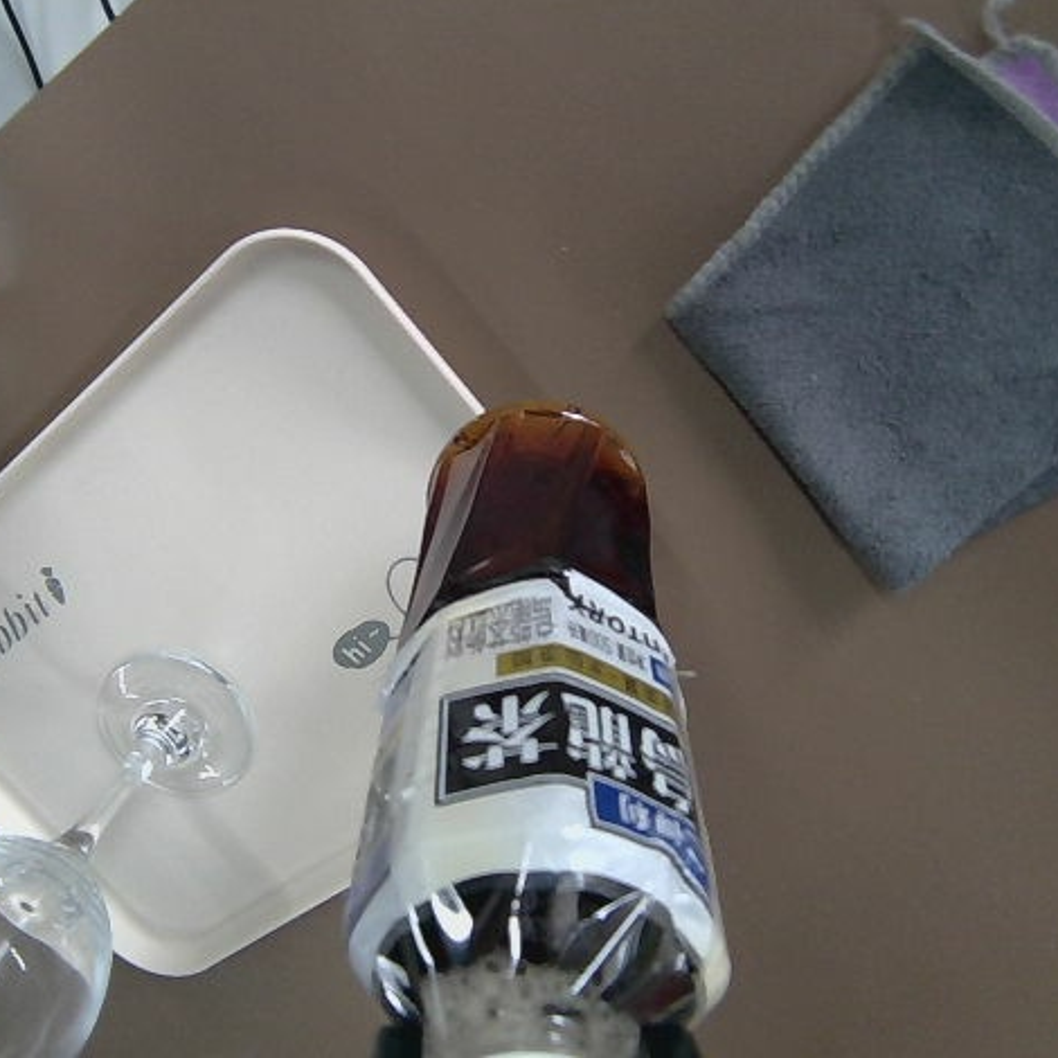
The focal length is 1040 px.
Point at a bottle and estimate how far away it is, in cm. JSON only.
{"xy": [532, 912], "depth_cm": 9.6}
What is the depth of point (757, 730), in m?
0.389
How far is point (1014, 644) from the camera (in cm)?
35.7
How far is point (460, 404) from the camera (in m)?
0.365
